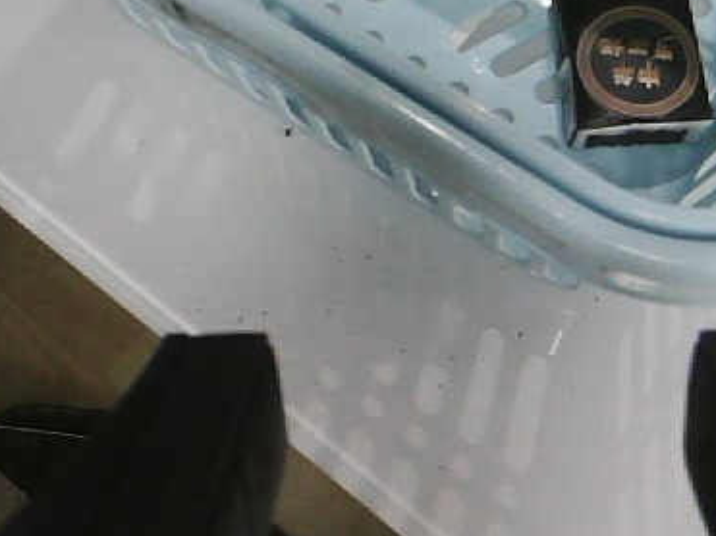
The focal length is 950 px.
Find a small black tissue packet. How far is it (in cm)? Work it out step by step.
Location: (630, 49)
Edge pixels: (558, 62), (698, 47)
Size in pixels = √((698 − 558)² + (62 − 47)²) = 141 px
Real size ≈ 5.6 cm
Depth = focal length × real size ÷ size in pixels = 950 × 5.6 ÷ 141 = 37.7 cm
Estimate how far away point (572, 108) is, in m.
0.38
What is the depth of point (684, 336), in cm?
37.6
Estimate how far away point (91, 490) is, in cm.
8.4
